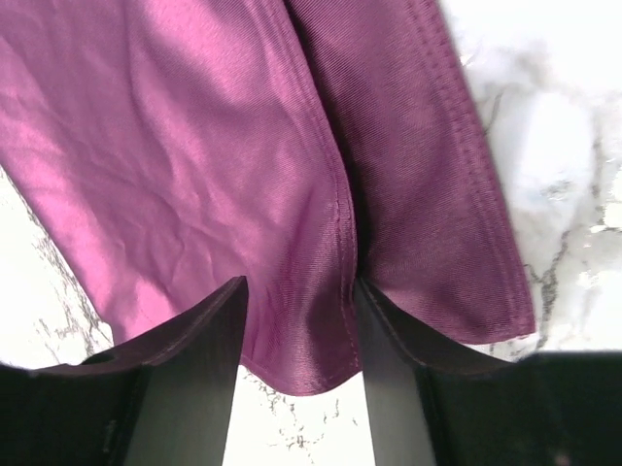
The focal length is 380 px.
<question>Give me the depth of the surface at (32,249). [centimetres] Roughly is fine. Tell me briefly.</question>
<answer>Measured from the camera, the surface at (32,249) is 31 cm away.</answer>
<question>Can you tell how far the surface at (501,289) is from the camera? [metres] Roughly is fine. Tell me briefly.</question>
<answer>The range from the camera to the surface at (501,289) is 0.13 m.</answer>
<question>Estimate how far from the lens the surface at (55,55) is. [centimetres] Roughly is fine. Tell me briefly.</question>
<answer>The surface at (55,55) lies at roughly 18 cm from the camera.</answer>
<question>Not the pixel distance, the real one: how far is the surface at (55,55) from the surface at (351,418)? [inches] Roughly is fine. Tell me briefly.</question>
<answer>The distance from the surface at (55,55) to the surface at (351,418) is 9 in.</answer>
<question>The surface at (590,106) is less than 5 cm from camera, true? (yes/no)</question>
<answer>no</answer>
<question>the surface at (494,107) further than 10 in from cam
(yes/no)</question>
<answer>no</answer>
